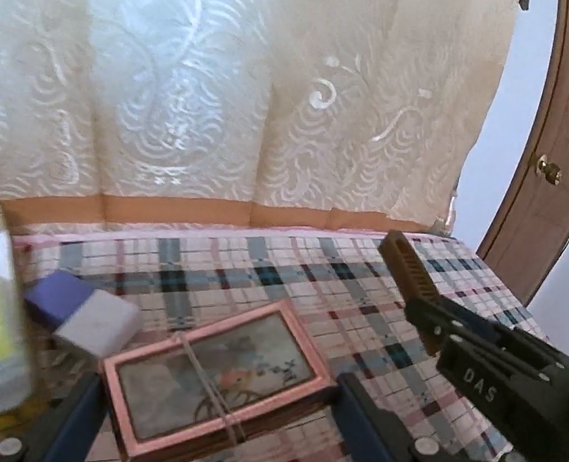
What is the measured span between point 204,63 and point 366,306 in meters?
0.25

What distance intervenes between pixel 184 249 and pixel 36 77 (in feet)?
0.64

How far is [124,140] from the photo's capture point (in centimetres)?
26.1

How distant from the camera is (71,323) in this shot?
0.559 feet

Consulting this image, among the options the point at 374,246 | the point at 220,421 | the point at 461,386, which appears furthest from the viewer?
the point at 374,246

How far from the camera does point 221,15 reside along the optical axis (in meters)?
0.22

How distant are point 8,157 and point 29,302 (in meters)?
0.14

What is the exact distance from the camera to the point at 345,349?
251 mm

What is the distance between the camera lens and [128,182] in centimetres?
28.5

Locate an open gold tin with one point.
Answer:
(5, 241)

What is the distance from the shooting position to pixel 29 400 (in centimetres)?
9.7

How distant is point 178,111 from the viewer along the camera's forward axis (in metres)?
0.26

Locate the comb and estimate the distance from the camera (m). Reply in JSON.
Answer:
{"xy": [407, 263], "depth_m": 0.237}

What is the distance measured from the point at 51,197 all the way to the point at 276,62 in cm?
23.0

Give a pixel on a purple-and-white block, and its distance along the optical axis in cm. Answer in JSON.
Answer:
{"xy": [86, 319], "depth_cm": 17.6}

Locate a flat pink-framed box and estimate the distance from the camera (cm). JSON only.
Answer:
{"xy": [212, 369], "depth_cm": 10.0}

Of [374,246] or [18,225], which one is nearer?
[18,225]

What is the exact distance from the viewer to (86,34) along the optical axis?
0.19 meters

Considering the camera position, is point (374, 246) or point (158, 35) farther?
point (374, 246)

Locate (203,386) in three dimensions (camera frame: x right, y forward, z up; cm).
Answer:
(-2.4, 9.5, -4.8)

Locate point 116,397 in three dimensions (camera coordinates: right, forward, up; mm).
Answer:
(-50, 85, -50)
